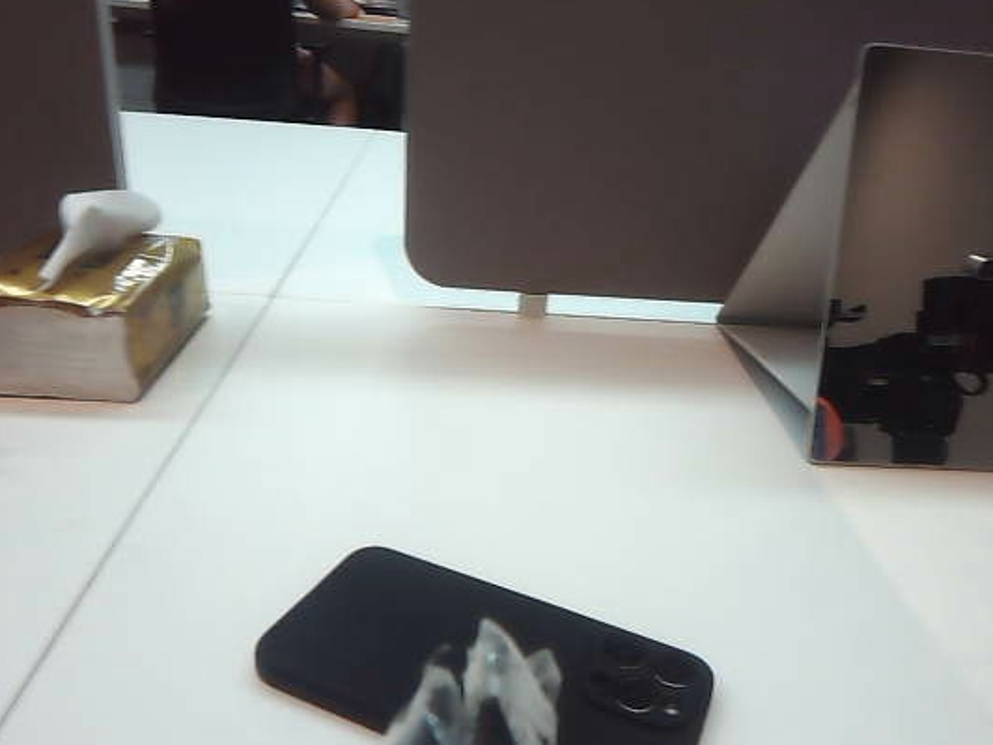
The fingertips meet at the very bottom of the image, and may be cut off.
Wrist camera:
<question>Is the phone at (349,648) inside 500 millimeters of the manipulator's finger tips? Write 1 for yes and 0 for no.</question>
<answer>1</answer>
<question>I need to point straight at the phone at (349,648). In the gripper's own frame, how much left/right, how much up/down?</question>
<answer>left 66 millimeters and down 163 millimeters</answer>
